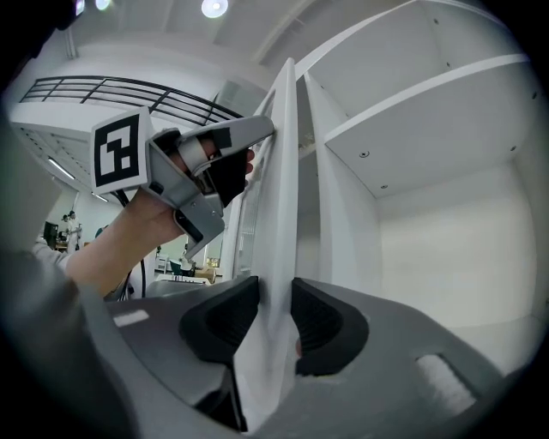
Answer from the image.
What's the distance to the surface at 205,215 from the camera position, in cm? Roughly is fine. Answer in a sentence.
The camera's distance to the surface at 205,215 comes out to 12 centimetres.
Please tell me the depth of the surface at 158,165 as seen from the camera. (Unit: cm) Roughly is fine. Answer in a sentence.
The camera is separated from the surface at 158,165 by 7 centimetres.
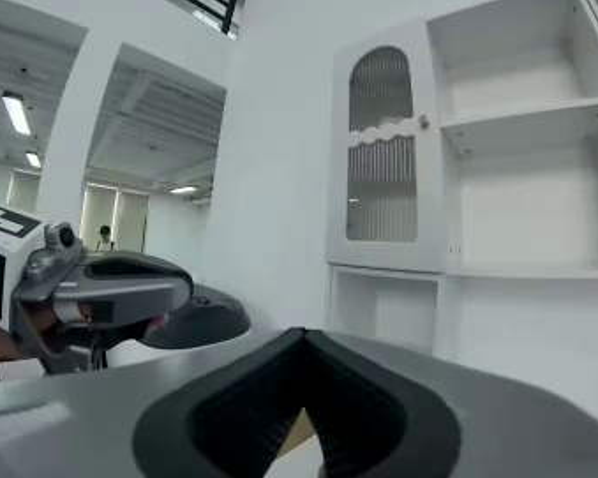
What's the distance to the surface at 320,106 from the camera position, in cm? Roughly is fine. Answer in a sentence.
The camera's distance to the surface at 320,106 comes out to 104 centimetres.
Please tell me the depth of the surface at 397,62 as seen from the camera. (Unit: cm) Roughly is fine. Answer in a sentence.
The camera is separated from the surface at 397,62 by 56 centimetres.
